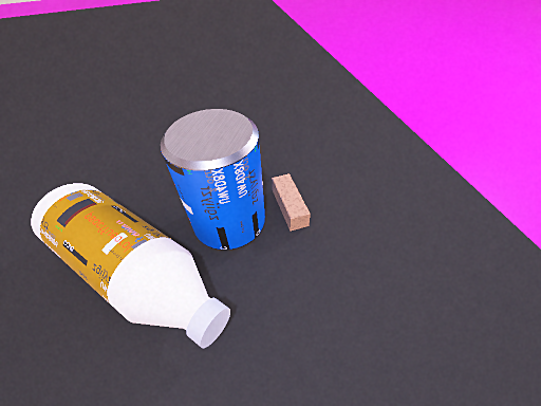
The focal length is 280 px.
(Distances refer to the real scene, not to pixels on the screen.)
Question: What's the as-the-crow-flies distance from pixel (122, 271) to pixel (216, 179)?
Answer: 9.0 cm.

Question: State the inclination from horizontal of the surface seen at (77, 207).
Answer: 5°.

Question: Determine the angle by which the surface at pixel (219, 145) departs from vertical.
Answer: 90°.

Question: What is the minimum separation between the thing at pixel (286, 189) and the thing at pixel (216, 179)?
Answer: 1.8 cm.

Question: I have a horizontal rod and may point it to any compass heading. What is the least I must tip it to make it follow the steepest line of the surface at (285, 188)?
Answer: 0°.

